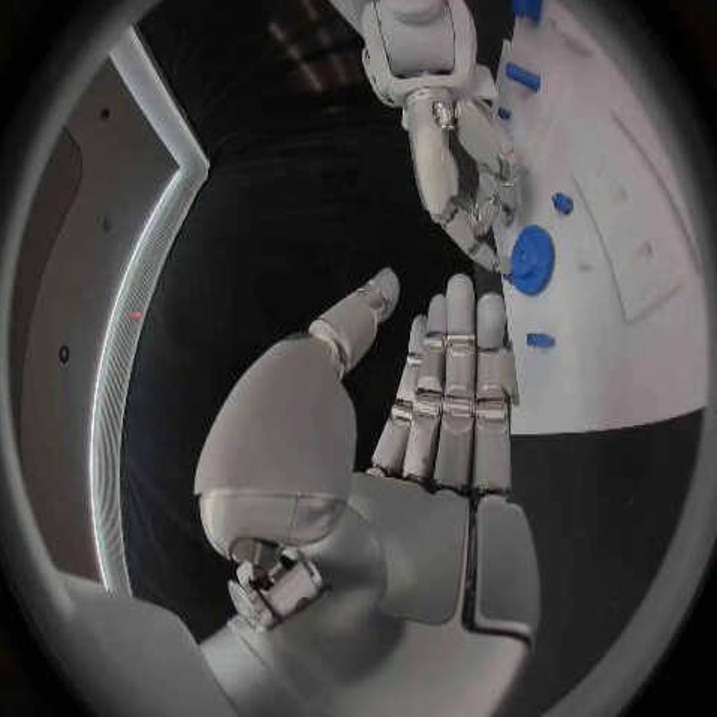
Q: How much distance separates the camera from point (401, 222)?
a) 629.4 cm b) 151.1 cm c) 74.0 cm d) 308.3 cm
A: c
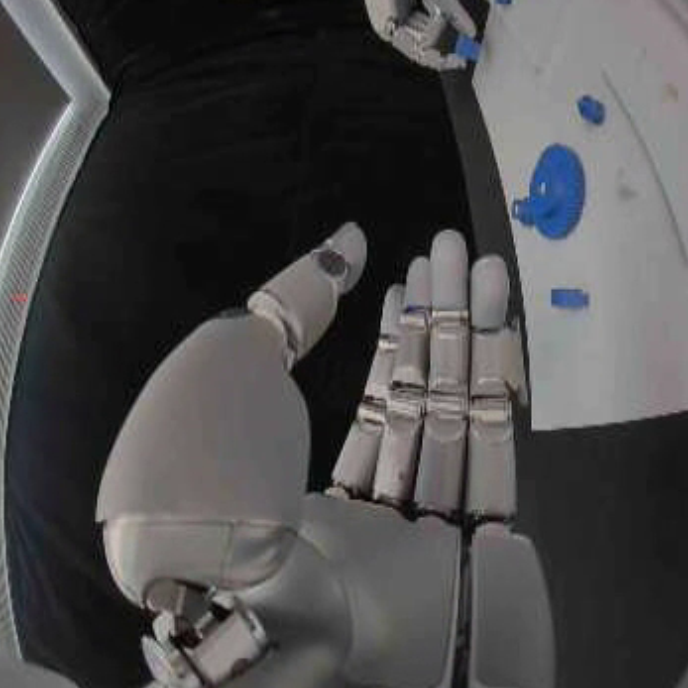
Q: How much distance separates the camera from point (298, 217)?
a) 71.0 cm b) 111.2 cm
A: a
